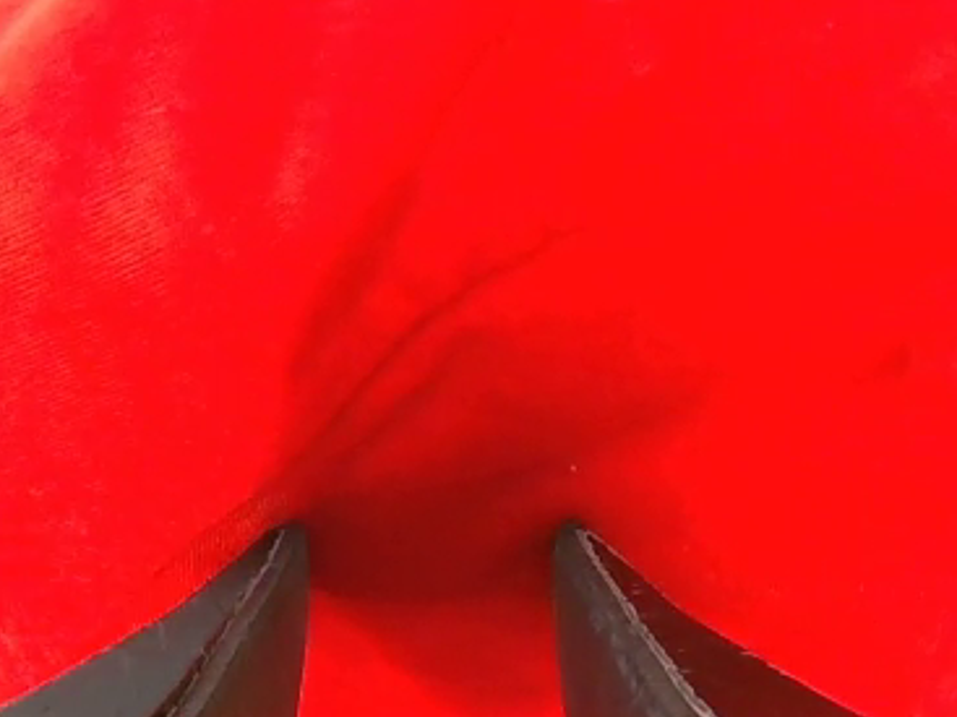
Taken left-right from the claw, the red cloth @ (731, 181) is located 4 centimeters to the right.
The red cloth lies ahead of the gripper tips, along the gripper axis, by 3 centimeters.
